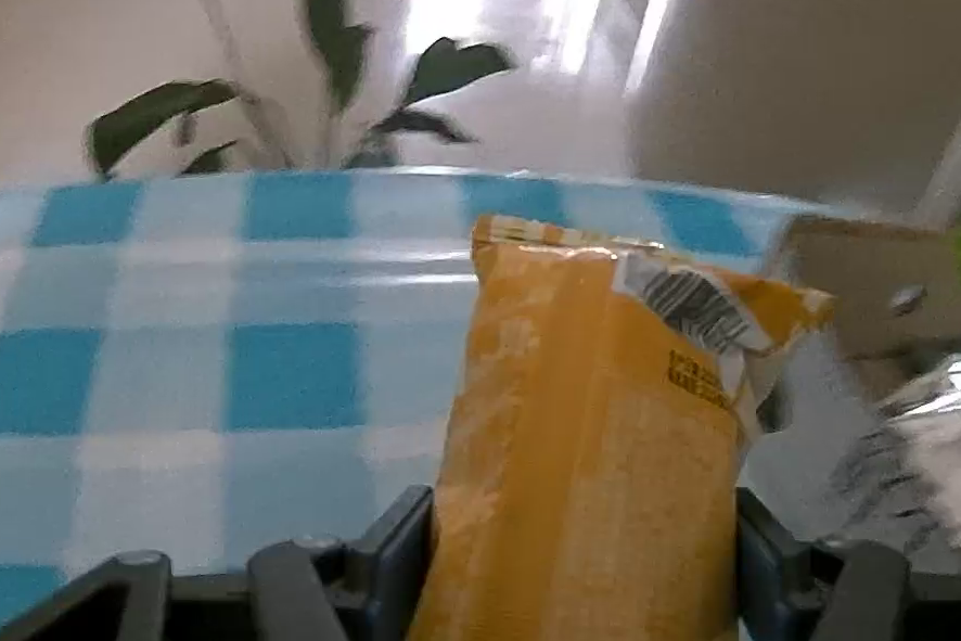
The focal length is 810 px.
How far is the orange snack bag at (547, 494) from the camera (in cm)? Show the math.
Physical size ~ 4.8 cm
Edges: (440, 474), (733, 531)
Size in the image = sqrt((733 - 440)**2 + (531 - 474)**2) = 298 px
Depth = focal length * physical size / size in the image = 810 * 4.8 / 298 = 13.0 cm
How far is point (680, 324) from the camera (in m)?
0.145
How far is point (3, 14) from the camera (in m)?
1.078
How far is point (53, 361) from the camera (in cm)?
27.8
